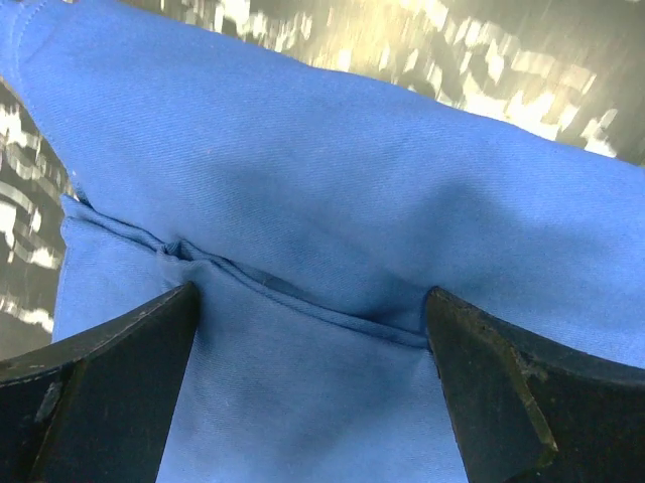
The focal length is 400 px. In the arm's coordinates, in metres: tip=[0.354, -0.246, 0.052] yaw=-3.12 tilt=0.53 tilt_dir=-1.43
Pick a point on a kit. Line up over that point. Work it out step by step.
Kit: pixel (353, 191)
Where the gripper would land: (310, 294)
Offset right in the picture ≈ 0.015 m
Offset up in the picture ≈ 0.041 m
Picture right, in the arm's axes = (cos(yaw), sin(yaw)) = (cos(-3.12), sin(-3.12)) = (-1.000, -0.022)
Picture up, in the arm's axes = (-sin(yaw), cos(yaw)) = (0.022, -1.000)
Move = offset right × picture right + offset up × picture up = 0.015 × (-1.000, -0.022) + 0.041 × (0.022, -1.000) = (-0.014, -0.041) m
Goal = tip + move = (0.354, -0.246) + (-0.014, -0.041) = (0.340, -0.287) m
Length of the move = √((-0.014)² + (-0.041)²) = 0.043 m
Lined up already (within 0.02 m)? 0.043 ≥ 0.02, so no
